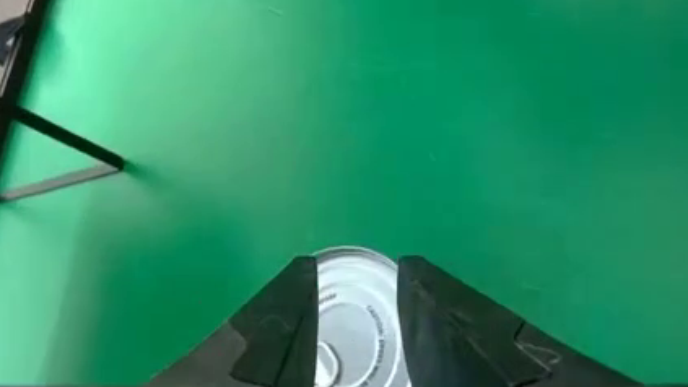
Q1. Who is nearer to the camera, pixel (x=278, y=181) or pixel (x=26, y=217)?
1: pixel (x=278, y=181) 2: pixel (x=26, y=217)
A1. 1: pixel (x=278, y=181)

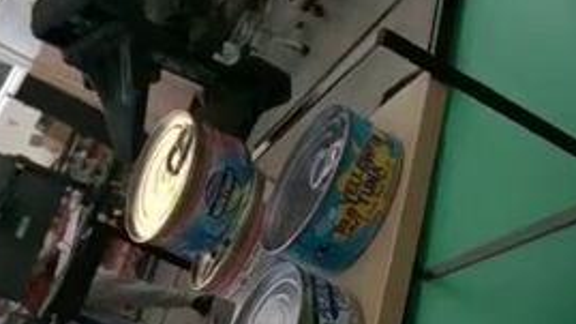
Q2. Who is nearer to the camera, pixel (x=527, y=149) or pixel (x=58, y=127)?
1: pixel (x=58, y=127) 2: pixel (x=527, y=149)
A2. 2: pixel (x=527, y=149)

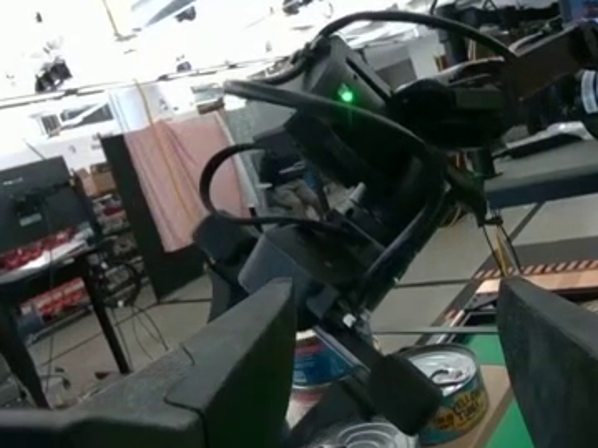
Q3. Who is nearer to the camera, pixel (x=120, y=131) or pixel (x=57, y=364)?
1: pixel (x=57, y=364) 2: pixel (x=120, y=131)
A3. 1: pixel (x=57, y=364)

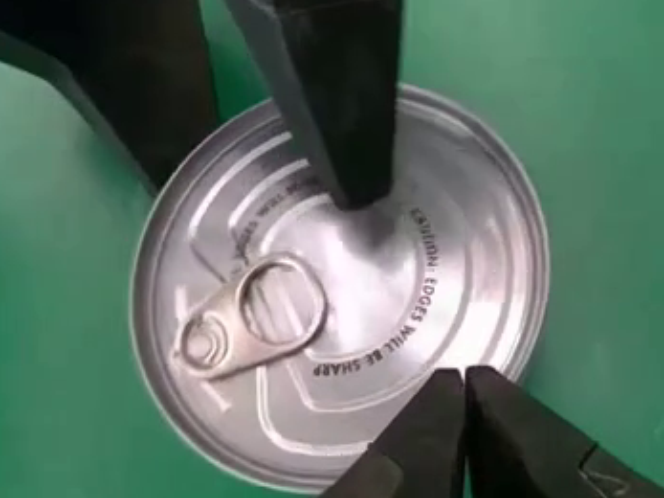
Q4. Who is nearer to the camera, pixel (x=203, y=257) or pixel (x=485, y=67)?
1: pixel (x=485, y=67) 2: pixel (x=203, y=257)
A4. 2: pixel (x=203, y=257)

